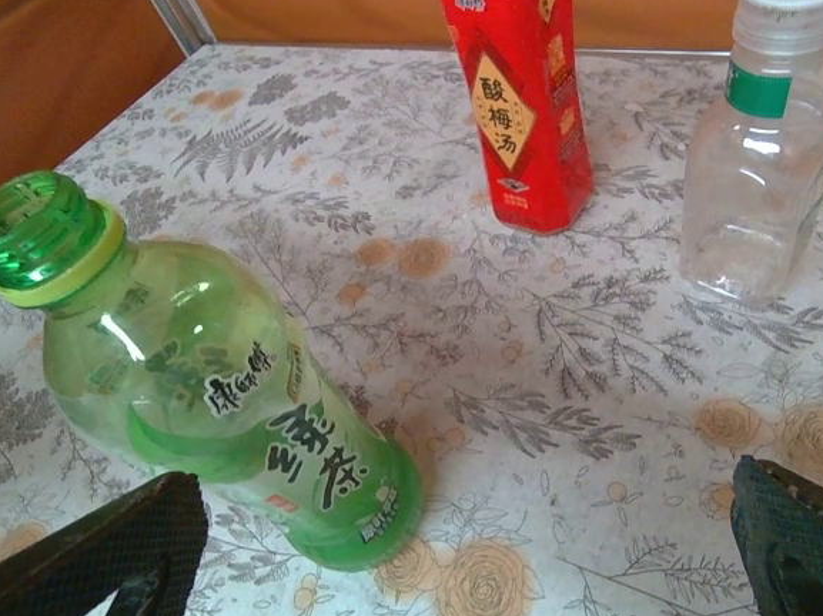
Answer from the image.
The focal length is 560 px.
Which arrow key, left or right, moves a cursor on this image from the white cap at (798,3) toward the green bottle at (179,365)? left
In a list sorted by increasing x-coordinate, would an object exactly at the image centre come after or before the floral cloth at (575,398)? before
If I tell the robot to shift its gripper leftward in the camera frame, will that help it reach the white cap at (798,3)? no
